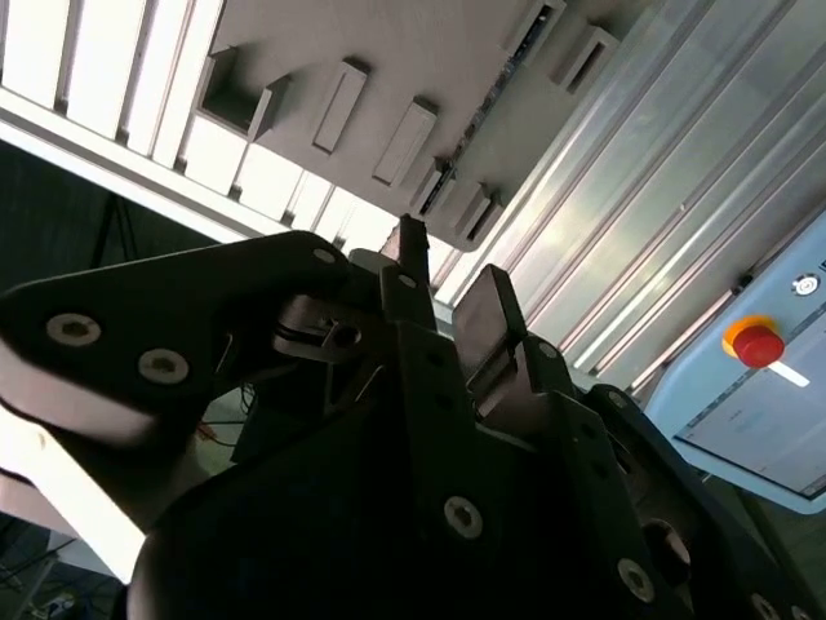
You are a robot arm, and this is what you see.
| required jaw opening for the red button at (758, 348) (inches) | 1.2 |
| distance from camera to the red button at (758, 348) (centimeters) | 34.8 |
